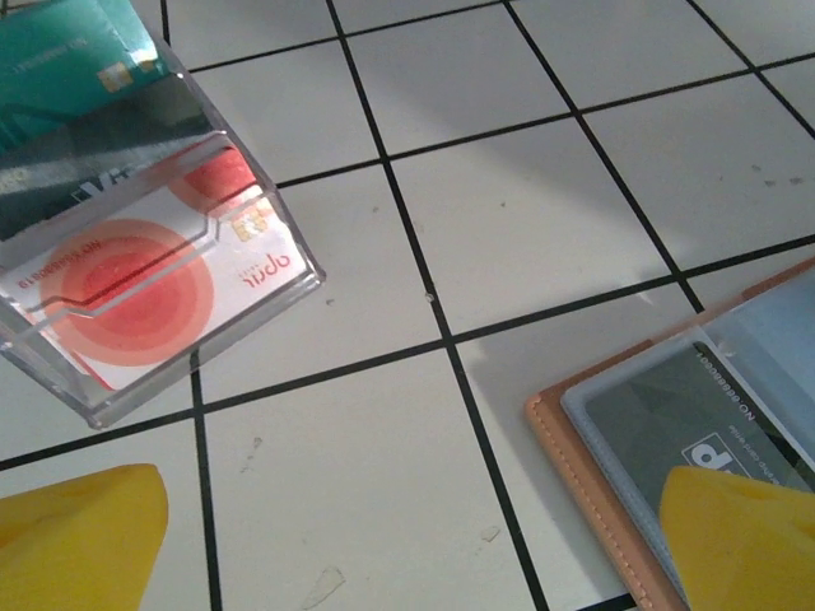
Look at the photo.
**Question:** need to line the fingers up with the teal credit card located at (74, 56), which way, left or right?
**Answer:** left

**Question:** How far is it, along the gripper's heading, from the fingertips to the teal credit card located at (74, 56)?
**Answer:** 14.1 cm

